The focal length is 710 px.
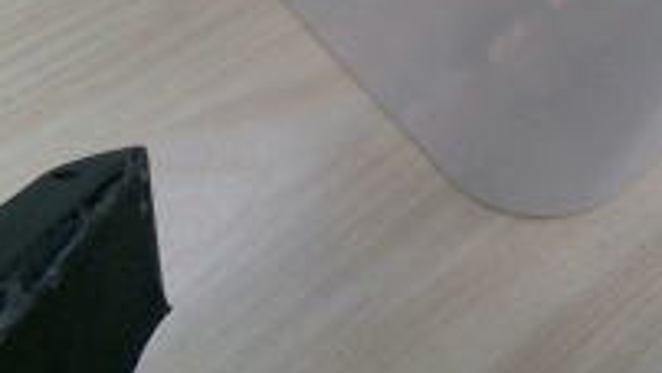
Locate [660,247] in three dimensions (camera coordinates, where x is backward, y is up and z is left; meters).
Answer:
(-0.158, -0.014, -0.077)

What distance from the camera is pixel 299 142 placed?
0.182 meters

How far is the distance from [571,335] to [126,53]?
0.452 ft

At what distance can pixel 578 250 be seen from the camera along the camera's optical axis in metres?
0.161

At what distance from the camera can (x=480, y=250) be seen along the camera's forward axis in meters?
0.164

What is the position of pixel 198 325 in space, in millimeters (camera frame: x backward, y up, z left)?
(-166, -31, 29)

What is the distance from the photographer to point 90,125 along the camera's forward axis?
0.193 m

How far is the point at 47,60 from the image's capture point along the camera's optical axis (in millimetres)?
203

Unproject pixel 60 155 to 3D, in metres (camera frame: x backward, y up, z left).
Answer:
(-0.190, 0.008, 0.068)

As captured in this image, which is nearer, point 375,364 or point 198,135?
point 375,364

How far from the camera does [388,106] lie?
174 millimetres

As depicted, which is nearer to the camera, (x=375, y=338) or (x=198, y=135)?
(x=375, y=338)

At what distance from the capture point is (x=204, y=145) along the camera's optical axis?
186 millimetres

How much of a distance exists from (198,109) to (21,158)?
0.150 ft

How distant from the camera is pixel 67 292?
2.96 inches

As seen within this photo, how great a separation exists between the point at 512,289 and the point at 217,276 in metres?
0.068

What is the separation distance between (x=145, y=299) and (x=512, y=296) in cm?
9.3

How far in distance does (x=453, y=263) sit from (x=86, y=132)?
10.0 centimetres

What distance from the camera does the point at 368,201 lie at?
0.568 ft

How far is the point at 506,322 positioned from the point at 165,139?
0.317 feet

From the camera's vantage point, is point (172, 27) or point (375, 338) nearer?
point (375, 338)
